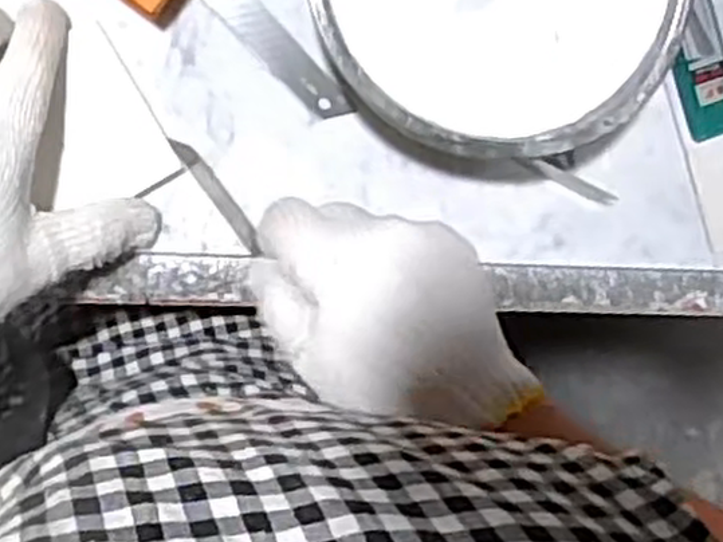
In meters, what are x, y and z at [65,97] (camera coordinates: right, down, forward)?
(-0.127, -0.075, 0.401)

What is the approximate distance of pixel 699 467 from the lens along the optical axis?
1390 mm

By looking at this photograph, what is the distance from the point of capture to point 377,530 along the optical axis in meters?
0.224

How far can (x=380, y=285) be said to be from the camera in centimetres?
35.3

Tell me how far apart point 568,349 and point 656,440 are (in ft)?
0.568

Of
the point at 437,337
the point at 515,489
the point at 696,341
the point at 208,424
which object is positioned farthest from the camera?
the point at 696,341

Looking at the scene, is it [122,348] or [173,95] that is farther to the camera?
[122,348]

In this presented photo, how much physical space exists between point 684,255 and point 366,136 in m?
0.169

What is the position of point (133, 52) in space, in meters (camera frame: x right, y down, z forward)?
(-0.101, -0.096, 0.410)

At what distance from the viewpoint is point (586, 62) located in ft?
1.346

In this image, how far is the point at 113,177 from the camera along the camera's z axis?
41.2 cm

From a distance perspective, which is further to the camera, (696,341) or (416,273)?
(696,341)

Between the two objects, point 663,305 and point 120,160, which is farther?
point 663,305

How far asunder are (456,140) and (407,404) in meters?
0.111

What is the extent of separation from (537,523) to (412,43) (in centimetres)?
22.5

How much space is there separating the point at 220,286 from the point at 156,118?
0.084 metres

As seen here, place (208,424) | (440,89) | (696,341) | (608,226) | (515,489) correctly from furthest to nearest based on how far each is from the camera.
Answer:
(696,341) > (608,226) > (440,89) > (208,424) > (515,489)

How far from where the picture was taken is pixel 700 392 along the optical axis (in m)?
1.384

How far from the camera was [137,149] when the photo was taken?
414 mm

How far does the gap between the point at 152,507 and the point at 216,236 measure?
0.217 metres

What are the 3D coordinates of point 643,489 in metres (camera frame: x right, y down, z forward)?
(0.075, 0.057, 0.268)

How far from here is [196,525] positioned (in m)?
0.223

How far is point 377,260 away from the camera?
35.4 centimetres
